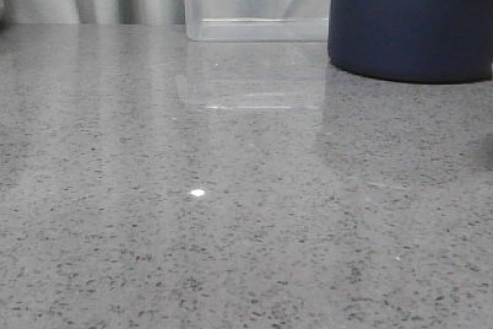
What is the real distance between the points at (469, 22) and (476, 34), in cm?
1.3
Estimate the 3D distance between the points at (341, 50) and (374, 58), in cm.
3.9
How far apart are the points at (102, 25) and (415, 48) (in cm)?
42.7
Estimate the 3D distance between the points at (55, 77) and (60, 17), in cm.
7.5
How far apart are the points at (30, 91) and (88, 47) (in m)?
0.11
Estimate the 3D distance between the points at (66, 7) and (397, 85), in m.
0.44
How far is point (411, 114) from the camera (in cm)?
50.3
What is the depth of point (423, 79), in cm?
49.1
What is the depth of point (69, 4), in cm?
74.3
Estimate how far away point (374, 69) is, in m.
0.50
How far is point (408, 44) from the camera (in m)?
0.48
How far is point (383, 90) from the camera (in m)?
0.50
